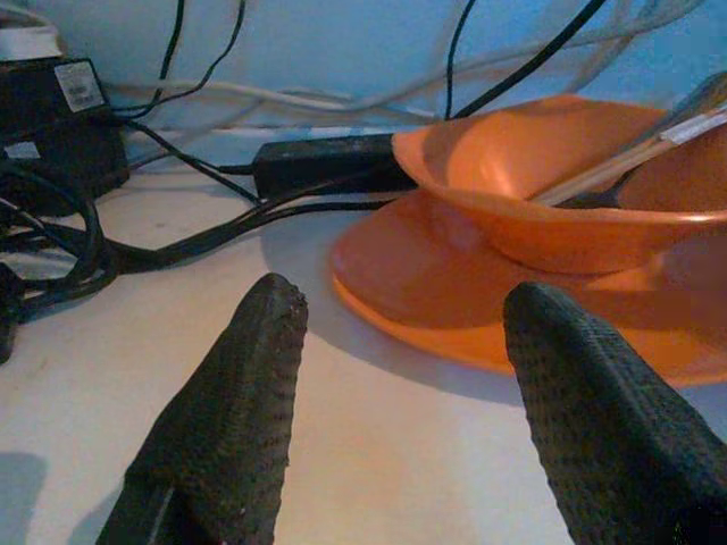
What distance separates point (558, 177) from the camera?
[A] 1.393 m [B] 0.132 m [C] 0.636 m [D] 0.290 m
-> D
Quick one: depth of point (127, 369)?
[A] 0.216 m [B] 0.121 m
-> A
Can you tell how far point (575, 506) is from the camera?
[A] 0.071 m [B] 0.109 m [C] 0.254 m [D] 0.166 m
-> A
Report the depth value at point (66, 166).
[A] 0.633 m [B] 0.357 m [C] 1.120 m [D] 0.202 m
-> B
